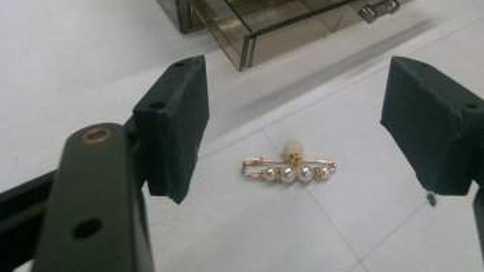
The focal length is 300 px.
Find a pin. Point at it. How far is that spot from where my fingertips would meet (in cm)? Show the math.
Where the fingertips would meet: at (291, 93), depth ≈ 10.8 cm
Pin: at (291, 167), depth ≈ 17.1 cm
Forward = object depth − fingertip depth = 17.1 − 10.8 = 6.3 cm
Right of the fingertips ≈ 0.3 cm
Down from the fingertips ≈ 4.0 cm
Total distance = √(forward² + right² + down²) = √(6.3² + 0.3² + 4.0²) = 7.5 cm
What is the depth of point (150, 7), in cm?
25.0
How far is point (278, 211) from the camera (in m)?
0.16
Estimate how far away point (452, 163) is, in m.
0.08
